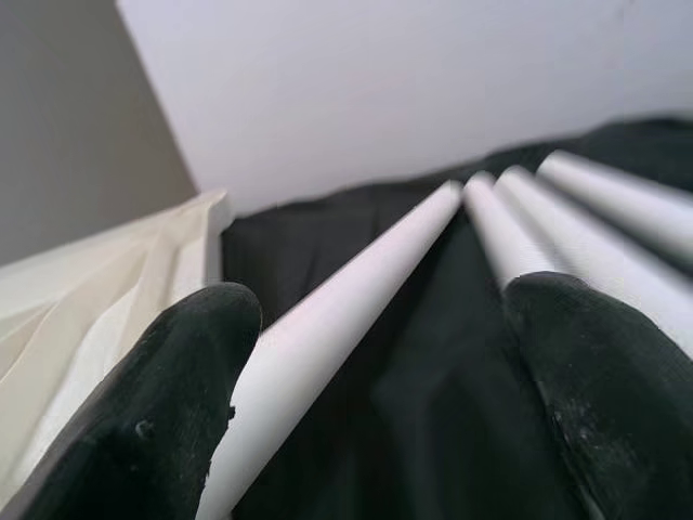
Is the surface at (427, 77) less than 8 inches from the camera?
Nope.
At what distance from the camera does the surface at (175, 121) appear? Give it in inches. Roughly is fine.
21 inches.
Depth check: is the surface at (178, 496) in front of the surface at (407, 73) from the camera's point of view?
Yep.
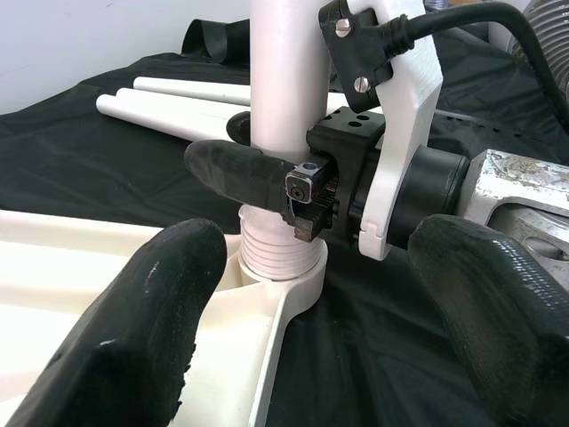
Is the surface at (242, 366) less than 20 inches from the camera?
Yep.
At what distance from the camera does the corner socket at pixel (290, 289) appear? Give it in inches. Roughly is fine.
8 inches.
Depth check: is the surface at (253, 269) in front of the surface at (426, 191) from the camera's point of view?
Nope.
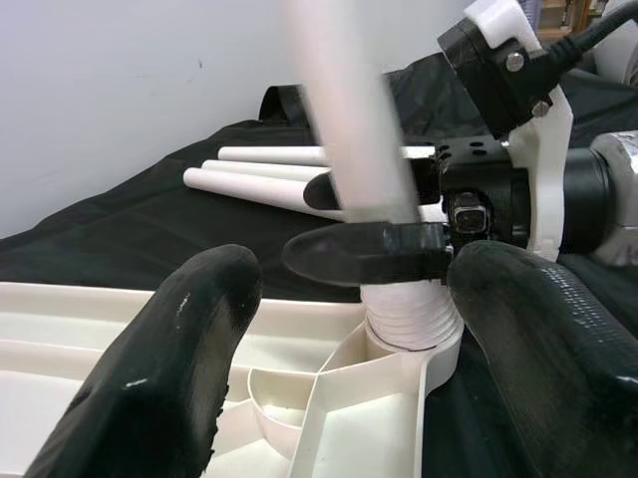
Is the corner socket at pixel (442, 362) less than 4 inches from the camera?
Nope.
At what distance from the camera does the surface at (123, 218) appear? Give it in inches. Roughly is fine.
19 inches.
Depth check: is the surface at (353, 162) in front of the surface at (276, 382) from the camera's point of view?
Yep.
